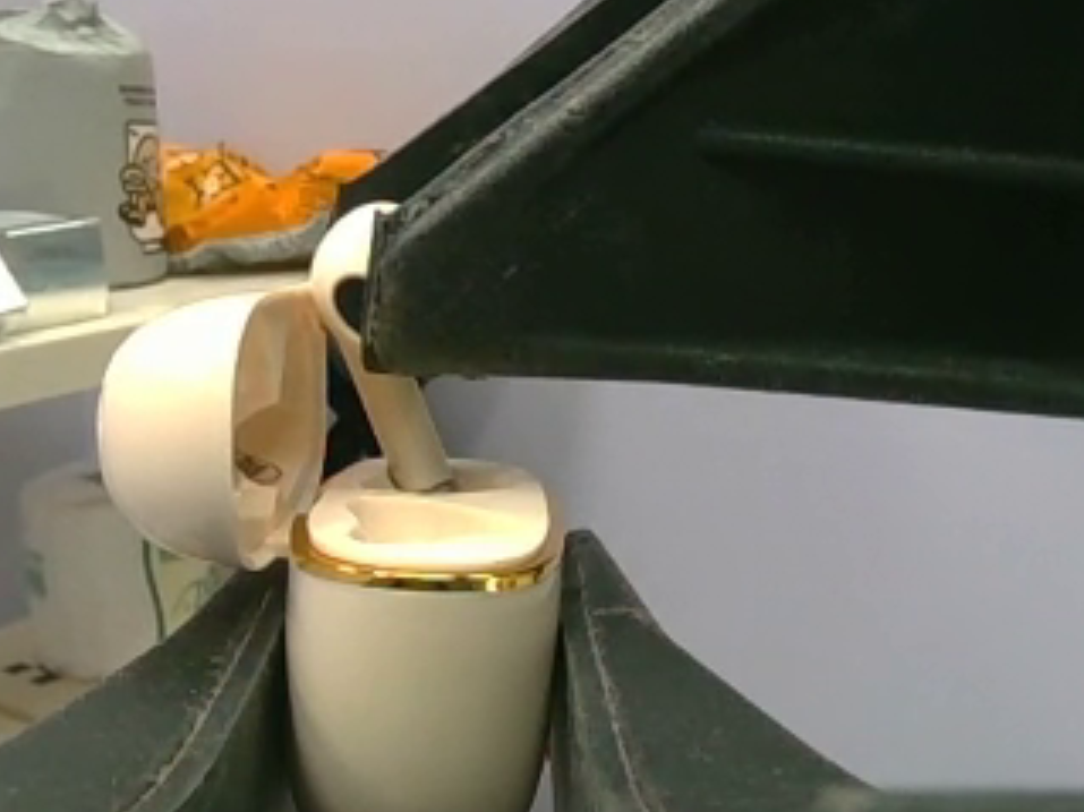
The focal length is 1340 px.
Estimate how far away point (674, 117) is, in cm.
12.6
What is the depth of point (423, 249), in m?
0.12
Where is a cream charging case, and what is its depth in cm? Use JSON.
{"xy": [419, 592], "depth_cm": 10.8}
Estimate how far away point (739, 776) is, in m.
0.08
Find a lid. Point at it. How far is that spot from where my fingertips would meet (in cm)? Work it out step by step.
Where the fingertips would meet: at (434, 565), depth ≈ 14.9 cm
Lid: at (215, 412), depth ≈ 11.4 cm
Ahead = object depth - fingertip depth = 11.4 - 14.9 = -3.5 cm
Right of the fingertips ≈ -1.7 cm
Down from the fingertips ≈ -1.7 cm
Total distance = √(ahead² + right² + down²) = √((-3.5)² + (-1.7)² + (-1.7)²) = 4.2 cm
